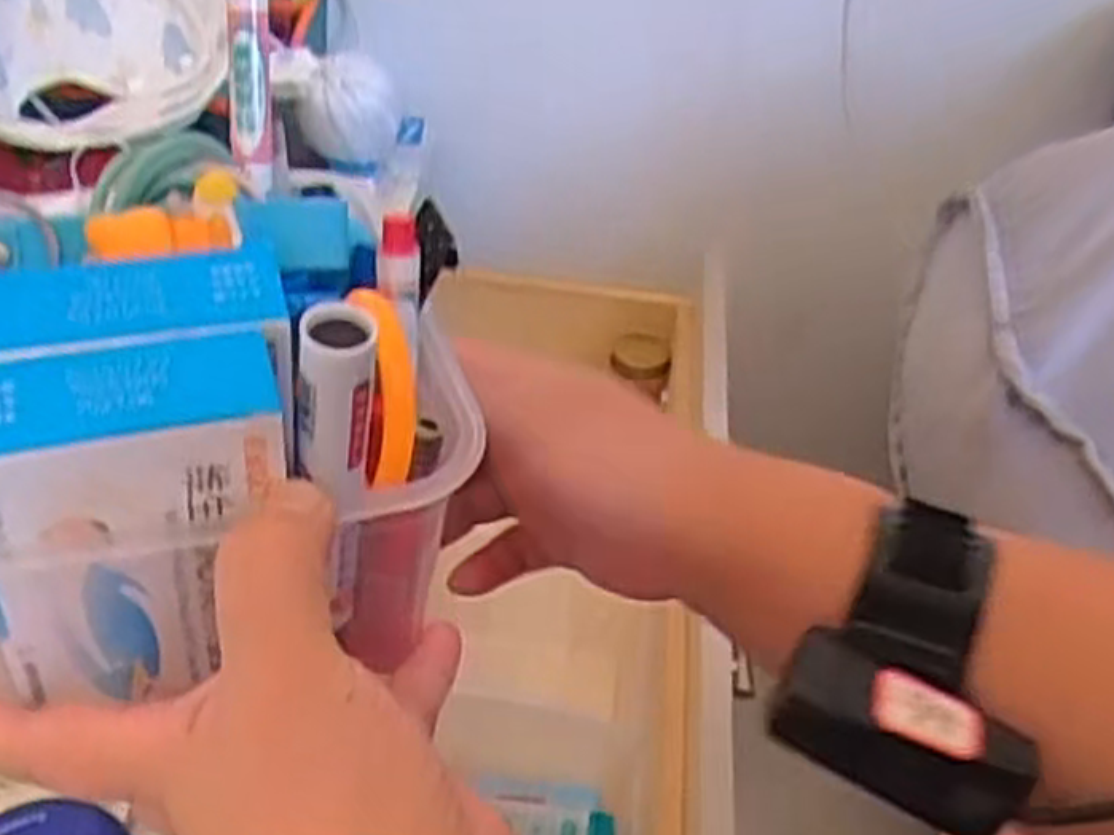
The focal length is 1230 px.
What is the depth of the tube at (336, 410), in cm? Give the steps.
Edges: (340, 300), (331, 493)
True size ≈ 4.4 cm
Size in the image = √((340 − 331)² + (493 − 300)²) = 193 px
Distance from the camera = focal length × true size / size in the image = 1230 × 4.4 / 193 = 28.0 cm
